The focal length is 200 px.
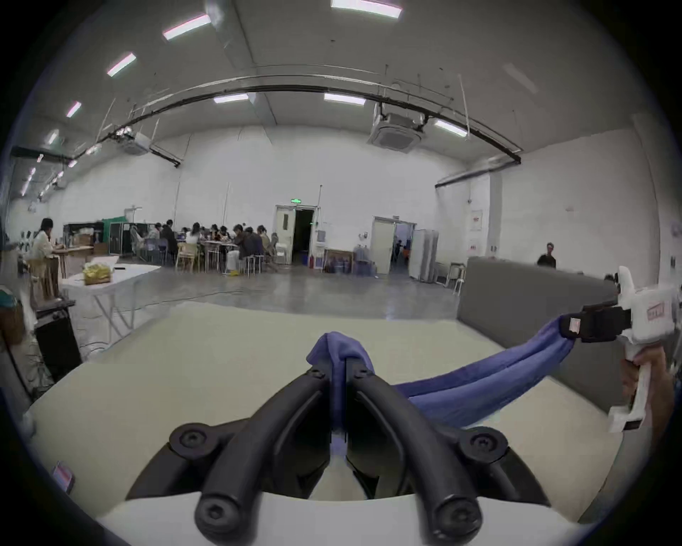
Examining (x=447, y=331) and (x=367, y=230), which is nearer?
(x=447, y=331)

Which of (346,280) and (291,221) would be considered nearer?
(346,280)

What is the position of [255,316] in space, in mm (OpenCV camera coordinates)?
(-500, 252, 1104)

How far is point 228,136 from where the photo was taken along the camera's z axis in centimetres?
596.4

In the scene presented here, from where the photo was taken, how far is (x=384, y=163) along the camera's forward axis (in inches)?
272.94

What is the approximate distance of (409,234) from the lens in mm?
7967

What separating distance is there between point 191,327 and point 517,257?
8.79 m

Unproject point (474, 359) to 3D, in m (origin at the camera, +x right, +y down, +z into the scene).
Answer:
(0.642, 0.413, 0.782)

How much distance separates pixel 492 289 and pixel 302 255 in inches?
276.59

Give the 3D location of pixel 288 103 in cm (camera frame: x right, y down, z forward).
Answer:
(-171.0, -551.0, 487.2)

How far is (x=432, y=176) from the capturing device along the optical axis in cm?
721.1

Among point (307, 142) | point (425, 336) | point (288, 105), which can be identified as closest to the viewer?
point (425, 336)

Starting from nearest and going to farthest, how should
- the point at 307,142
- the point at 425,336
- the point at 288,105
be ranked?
the point at 425,336, the point at 288,105, the point at 307,142

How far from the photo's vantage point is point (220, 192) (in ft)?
20.83

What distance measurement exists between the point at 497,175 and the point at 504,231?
2397 millimetres

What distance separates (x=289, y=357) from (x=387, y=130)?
4205 millimetres

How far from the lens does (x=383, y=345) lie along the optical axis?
0.94m

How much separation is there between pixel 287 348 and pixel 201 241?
509.4 centimetres

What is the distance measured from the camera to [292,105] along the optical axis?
4988mm

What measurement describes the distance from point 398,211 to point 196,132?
9130 mm

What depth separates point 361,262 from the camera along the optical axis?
667.0cm

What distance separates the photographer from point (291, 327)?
1.04 metres

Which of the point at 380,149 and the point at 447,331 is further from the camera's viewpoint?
the point at 380,149
